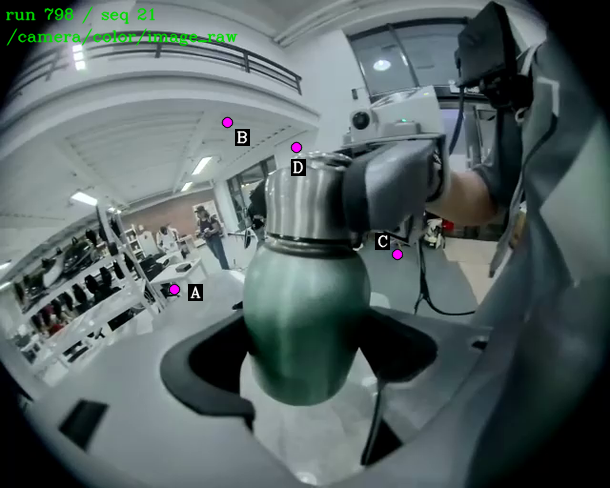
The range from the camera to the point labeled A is 2.6 m.
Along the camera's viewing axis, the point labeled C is 2.2 m out.
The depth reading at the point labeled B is 1.9 m.
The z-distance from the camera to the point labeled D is 3.0 m.
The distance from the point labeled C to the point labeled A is 4.8 m.
